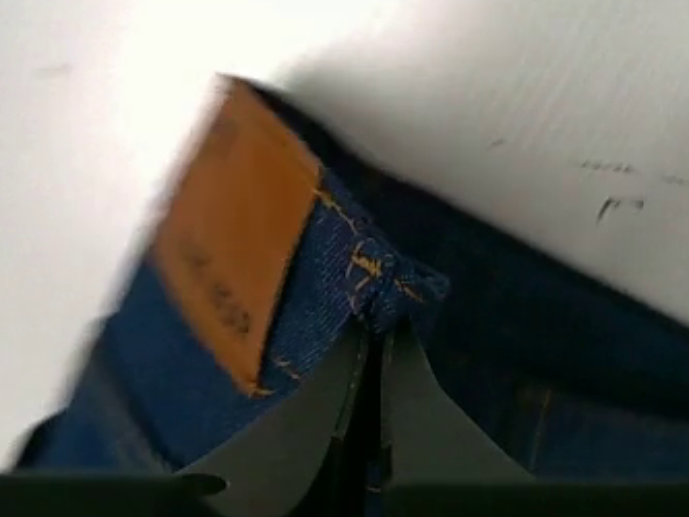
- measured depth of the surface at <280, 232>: 6.7 inches
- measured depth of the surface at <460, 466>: 3.2 inches
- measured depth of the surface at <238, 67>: 9.9 inches
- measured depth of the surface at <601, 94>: 9.1 inches
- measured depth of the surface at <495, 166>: 9.6 inches
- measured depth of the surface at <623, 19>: 8.9 inches
